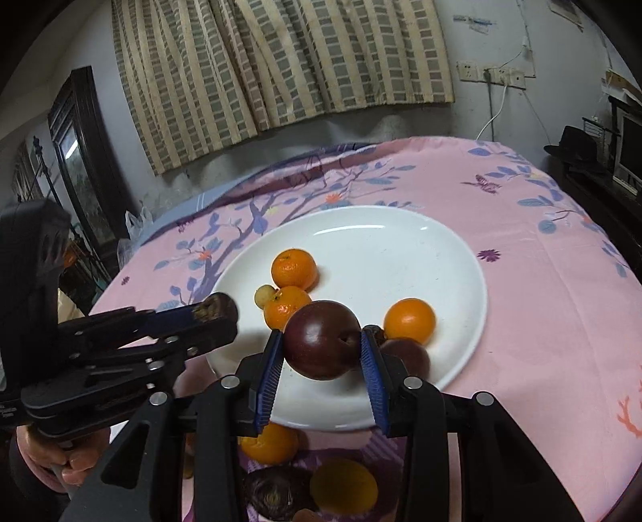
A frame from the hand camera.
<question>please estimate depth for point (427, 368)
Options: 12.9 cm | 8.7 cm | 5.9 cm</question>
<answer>12.9 cm</answer>
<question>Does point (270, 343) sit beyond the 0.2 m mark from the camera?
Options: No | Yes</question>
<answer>No</answer>
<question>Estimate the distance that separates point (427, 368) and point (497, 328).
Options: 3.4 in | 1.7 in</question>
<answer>3.4 in</answer>
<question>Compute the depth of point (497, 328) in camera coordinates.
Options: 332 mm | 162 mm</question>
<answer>162 mm</answer>
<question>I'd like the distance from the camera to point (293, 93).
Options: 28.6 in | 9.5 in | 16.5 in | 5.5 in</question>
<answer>28.6 in</answer>
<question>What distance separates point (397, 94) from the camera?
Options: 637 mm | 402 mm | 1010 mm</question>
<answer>637 mm</answer>
